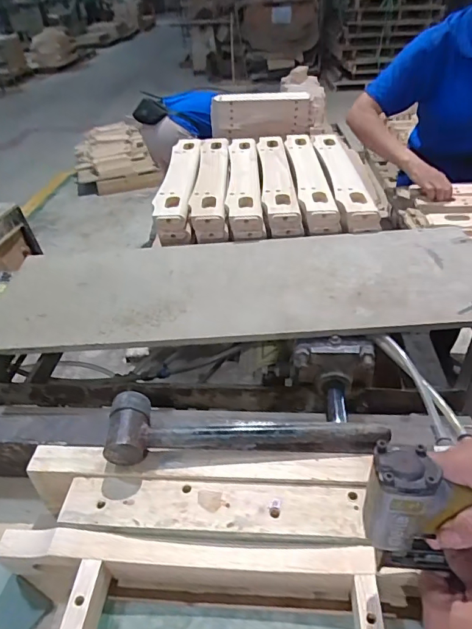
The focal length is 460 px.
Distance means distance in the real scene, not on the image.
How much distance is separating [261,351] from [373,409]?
20.1 centimetres

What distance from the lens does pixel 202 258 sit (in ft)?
2.804

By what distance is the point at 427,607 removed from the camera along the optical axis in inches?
14.67

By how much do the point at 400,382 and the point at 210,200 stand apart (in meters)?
0.526

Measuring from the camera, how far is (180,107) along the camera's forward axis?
2427mm

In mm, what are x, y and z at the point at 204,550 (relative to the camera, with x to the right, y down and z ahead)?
(-32, 241, 466)

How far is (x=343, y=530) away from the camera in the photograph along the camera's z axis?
47.0cm

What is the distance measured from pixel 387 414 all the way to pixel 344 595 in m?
0.270

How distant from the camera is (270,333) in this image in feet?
2.160

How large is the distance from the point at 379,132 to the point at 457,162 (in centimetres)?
22.8

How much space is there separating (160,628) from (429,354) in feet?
1.951

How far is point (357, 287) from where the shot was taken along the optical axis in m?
0.736

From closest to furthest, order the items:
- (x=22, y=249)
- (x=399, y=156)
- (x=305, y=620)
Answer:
(x=305, y=620) → (x=399, y=156) → (x=22, y=249)

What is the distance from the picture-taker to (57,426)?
1.937ft

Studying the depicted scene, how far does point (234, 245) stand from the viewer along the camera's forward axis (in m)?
0.873

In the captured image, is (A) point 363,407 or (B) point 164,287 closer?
(A) point 363,407

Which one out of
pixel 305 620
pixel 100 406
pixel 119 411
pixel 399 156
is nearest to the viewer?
pixel 305 620

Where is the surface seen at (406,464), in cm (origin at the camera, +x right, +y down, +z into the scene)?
(13.4, 11.8, 35.9)

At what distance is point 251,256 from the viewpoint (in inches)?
32.65

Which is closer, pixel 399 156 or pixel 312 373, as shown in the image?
pixel 312 373

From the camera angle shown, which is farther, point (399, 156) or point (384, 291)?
point (399, 156)

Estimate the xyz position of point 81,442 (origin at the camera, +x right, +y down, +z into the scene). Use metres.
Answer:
(-0.192, 0.159, 0.569)

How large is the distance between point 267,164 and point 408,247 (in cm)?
44.8
